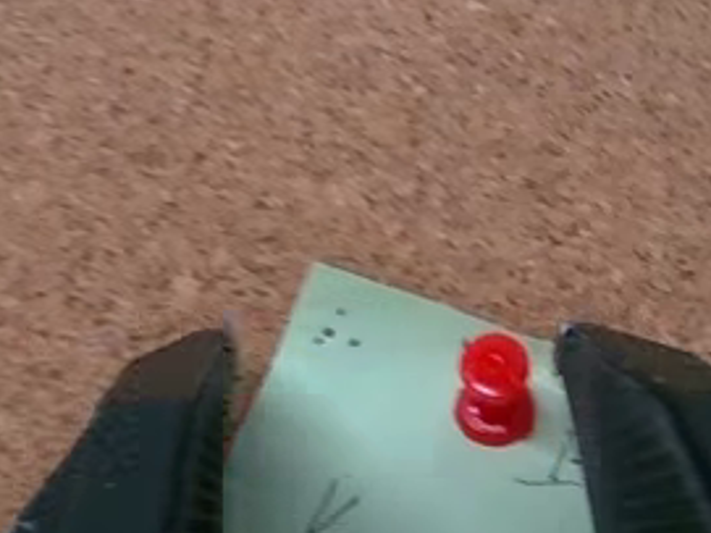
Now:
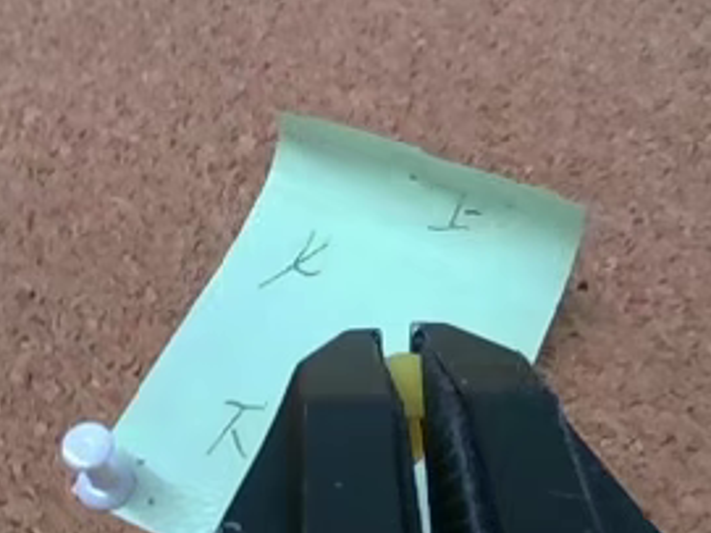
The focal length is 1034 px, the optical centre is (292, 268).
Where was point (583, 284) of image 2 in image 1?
out of view
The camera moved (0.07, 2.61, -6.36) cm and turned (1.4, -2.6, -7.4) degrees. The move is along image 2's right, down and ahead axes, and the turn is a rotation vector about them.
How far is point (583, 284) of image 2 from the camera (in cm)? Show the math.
In image 1: out of view, so can't triangulate
Estimated depth ≈ 16.3 cm
